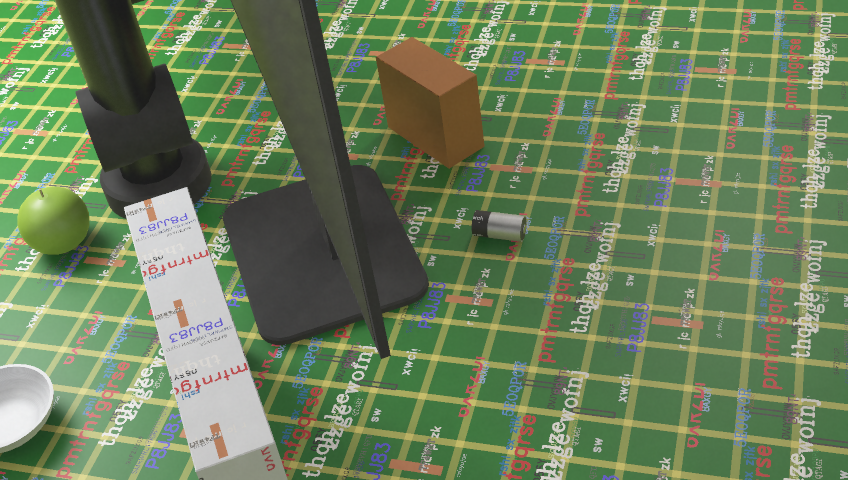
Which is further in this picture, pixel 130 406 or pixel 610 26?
pixel 610 26

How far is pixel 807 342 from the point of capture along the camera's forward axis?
1056 millimetres

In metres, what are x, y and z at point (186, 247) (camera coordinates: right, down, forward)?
(-0.186, 0.006, 0.944)

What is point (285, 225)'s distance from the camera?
1.239 metres

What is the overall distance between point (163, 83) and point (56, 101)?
0.310 meters

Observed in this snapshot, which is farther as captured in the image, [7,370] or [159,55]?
[159,55]

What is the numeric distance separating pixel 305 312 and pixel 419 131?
26.5 cm

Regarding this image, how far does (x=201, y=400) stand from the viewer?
82.6 cm

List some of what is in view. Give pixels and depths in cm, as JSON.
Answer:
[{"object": "battery", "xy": [499, 225], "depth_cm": 118.1}]

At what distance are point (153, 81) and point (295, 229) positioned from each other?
0.681ft

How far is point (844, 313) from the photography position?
3.526 feet

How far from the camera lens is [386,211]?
1.236 metres

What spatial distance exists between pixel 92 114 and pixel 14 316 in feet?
0.712

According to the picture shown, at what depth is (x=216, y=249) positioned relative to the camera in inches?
48.83

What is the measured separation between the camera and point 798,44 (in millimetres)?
1375

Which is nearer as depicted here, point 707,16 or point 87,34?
point 87,34

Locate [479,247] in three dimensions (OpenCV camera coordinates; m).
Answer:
(0.055, 0.007, 1.195)

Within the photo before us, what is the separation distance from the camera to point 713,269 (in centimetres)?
113.4
